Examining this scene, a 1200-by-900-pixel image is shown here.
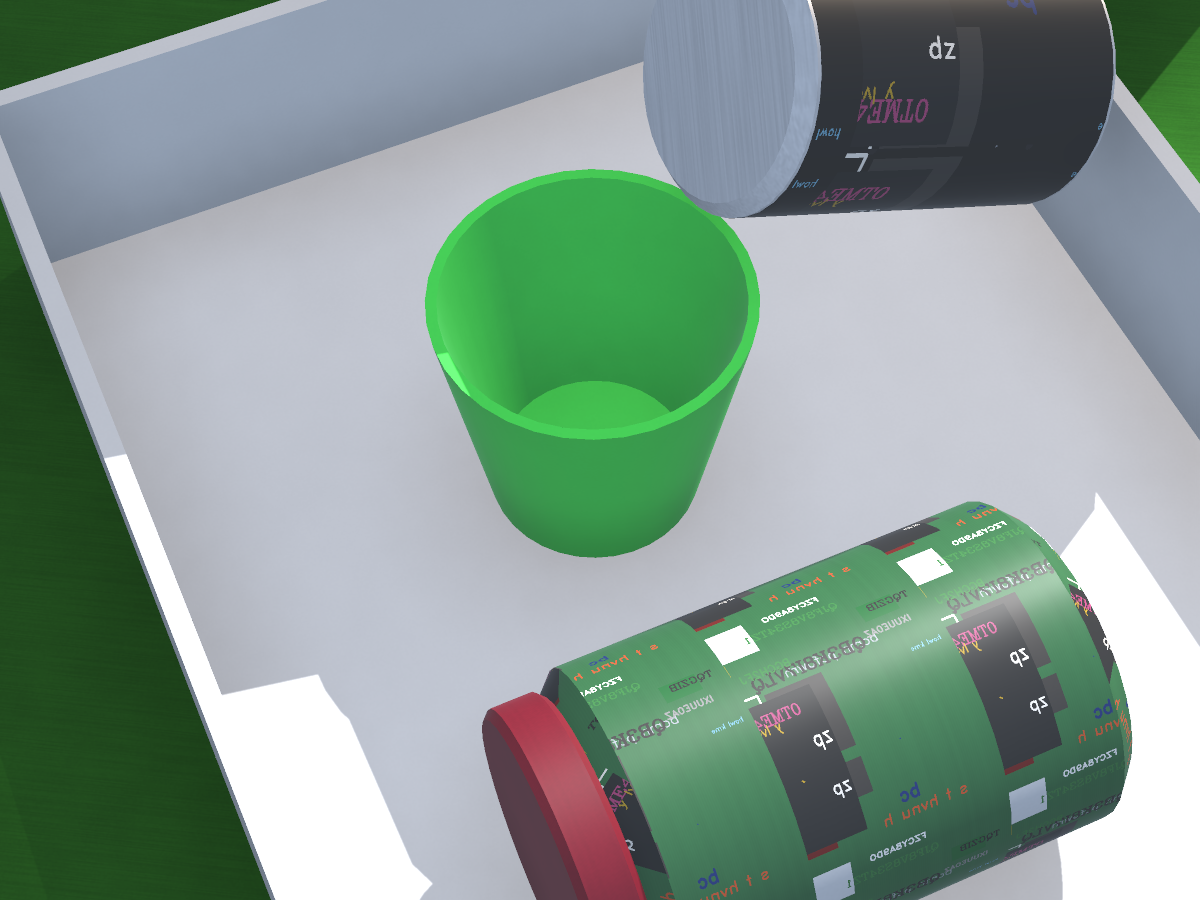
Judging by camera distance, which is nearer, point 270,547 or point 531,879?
point 531,879

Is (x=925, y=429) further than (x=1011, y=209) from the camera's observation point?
No

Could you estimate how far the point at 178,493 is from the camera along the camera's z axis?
0.643 meters

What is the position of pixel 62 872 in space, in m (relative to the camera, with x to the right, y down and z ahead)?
(-0.141, 0.111, 0.584)

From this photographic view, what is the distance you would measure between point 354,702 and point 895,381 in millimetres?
187

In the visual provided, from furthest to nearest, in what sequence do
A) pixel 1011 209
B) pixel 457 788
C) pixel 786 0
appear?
pixel 1011 209 > pixel 457 788 > pixel 786 0

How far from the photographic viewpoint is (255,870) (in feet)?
1.916

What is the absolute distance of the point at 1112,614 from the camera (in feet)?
2.034

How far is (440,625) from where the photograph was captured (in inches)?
24.39

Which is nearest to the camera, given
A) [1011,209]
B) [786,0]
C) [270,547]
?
[786,0]

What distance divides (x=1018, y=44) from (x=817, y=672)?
0.179m

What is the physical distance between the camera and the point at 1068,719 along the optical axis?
521 mm

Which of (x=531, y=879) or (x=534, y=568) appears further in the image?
(x=534, y=568)

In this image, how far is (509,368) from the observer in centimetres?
63.8

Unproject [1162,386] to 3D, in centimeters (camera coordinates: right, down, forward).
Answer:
(16.6, -1.9, 66.1)

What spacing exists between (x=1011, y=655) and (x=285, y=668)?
205 millimetres

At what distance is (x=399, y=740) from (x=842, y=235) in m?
0.215

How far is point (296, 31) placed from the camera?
0.654 metres

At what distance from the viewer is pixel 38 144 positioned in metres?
0.646

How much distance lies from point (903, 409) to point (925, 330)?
3.0cm

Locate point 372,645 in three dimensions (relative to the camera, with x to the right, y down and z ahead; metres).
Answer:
(-0.063, 0.054, 0.616)

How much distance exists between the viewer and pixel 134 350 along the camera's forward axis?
2.199 ft

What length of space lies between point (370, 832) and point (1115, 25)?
14.56 inches
